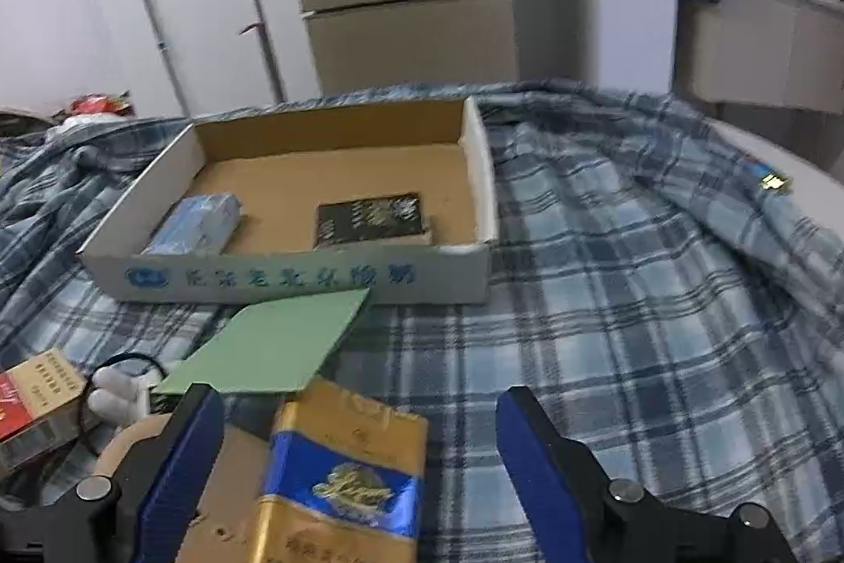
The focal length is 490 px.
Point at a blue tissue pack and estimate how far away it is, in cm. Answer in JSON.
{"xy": [198, 227], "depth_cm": 28.8}
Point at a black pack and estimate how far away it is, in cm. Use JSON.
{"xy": [373, 219], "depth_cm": 27.2}
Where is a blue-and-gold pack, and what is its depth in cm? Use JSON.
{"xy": [342, 505], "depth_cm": 14.0}
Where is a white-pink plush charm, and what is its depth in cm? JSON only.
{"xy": [117, 394], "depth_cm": 19.2}
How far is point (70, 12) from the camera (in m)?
2.64
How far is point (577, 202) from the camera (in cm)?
29.2
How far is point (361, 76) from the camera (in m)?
1.18
